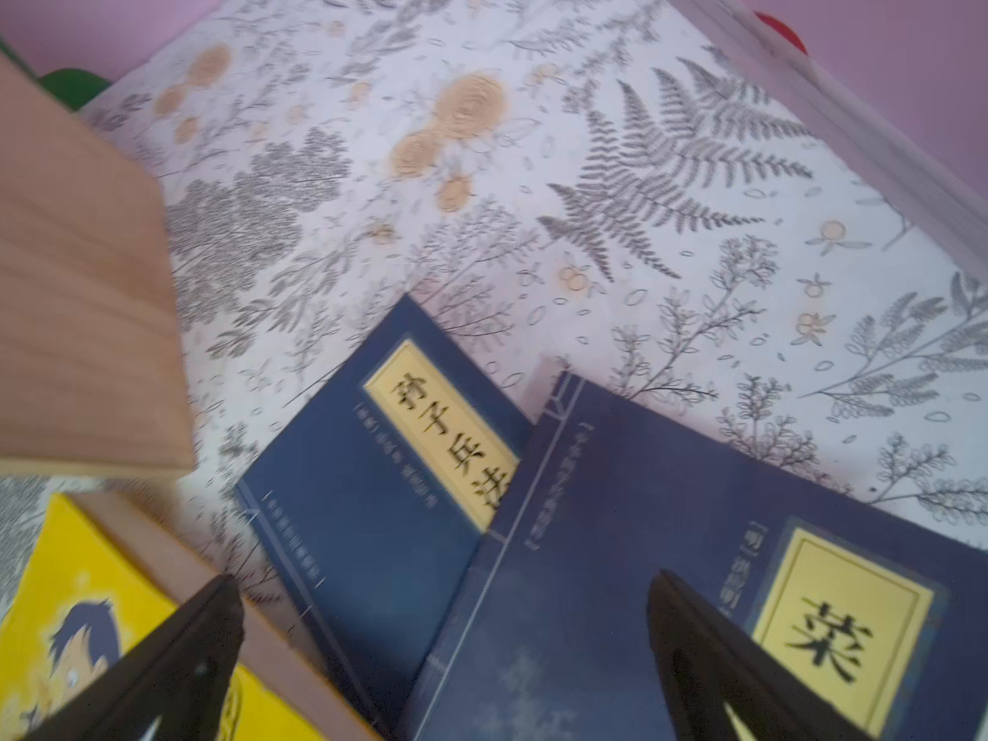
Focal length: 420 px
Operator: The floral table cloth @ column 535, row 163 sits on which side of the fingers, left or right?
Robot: right
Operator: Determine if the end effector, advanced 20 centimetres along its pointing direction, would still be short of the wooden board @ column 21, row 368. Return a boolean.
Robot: False
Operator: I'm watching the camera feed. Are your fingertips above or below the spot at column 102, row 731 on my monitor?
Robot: Above
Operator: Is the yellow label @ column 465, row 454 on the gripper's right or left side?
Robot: right
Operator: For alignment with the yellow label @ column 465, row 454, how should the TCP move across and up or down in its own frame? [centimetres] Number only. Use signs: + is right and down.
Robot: [1.1, 2.8]
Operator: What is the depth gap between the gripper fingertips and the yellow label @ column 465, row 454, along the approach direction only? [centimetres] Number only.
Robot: 8.4
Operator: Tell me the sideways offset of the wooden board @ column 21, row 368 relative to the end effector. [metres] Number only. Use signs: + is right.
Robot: -0.163
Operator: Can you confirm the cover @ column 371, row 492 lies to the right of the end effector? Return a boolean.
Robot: False
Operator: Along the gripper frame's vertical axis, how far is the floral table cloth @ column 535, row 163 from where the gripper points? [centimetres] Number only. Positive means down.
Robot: -7.6
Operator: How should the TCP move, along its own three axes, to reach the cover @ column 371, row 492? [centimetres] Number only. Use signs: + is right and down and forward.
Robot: [-3.1, 4.6, 8.2]
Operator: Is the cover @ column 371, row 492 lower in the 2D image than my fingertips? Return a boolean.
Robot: False
